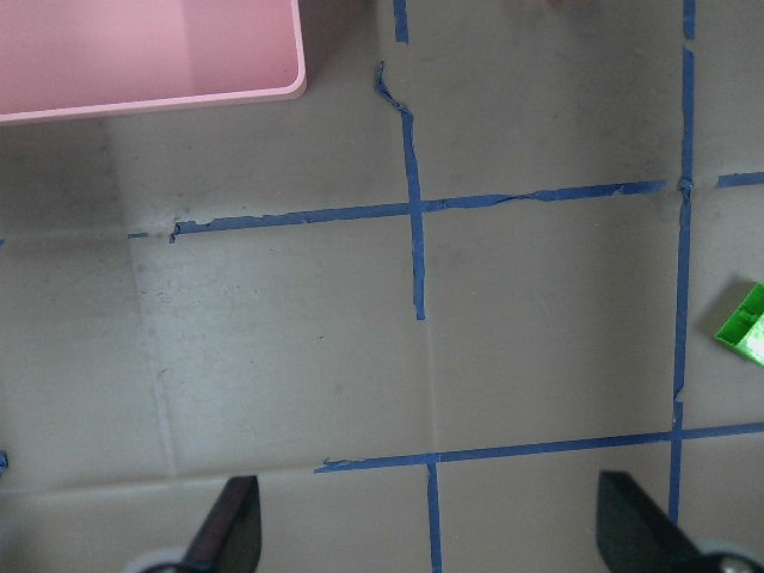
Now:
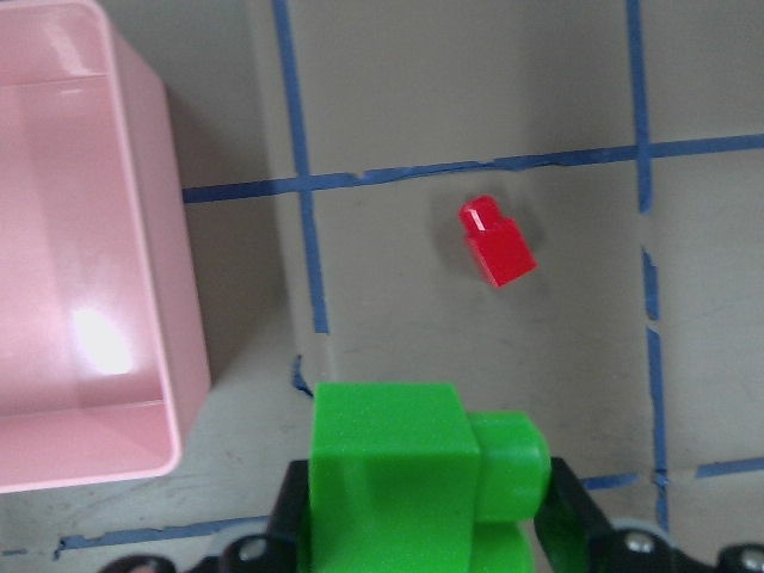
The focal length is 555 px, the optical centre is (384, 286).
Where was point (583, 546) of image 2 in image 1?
on the gripper
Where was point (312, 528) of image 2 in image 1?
on the gripper
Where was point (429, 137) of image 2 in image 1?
out of view
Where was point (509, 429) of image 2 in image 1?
moved
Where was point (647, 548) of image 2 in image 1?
on the gripper
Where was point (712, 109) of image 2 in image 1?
out of view
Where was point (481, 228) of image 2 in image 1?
out of view
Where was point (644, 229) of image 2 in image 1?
out of view
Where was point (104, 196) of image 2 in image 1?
out of view
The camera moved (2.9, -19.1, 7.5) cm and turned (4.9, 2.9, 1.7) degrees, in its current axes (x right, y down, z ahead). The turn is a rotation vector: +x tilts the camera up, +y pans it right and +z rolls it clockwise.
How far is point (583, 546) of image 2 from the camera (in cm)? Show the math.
Same point in image 1: it moves with the camera, so can't triangulate
Depth by eye ≈ 10.9 cm
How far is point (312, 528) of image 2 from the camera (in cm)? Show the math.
Same point in image 1: it moves with the camera, so can't triangulate
Depth by eye ≈ 12.2 cm
